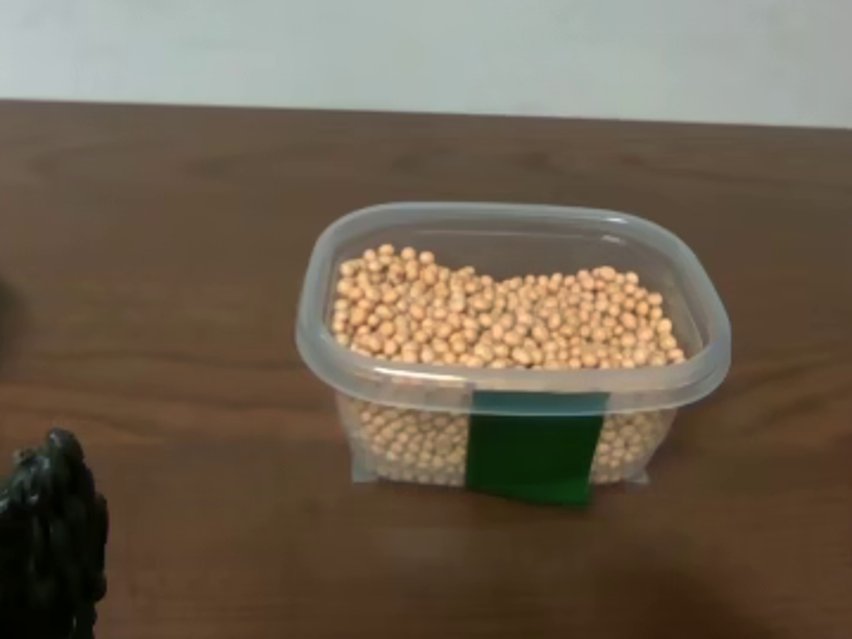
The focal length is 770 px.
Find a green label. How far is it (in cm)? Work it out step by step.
Location: (528, 450)
Opposite edges: (471, 438), (594, 450)
Apparent size = sqrt((594 - 471)^2 + (450 - 438)^2) = 124 px
Real size ≈ 4.5 cm
Distance = focal length * real size / apparent size = 770 * 4.5 / 124 = 27.9 cm
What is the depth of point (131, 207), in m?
0.48
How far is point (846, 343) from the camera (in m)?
0.40
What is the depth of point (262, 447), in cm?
32.0
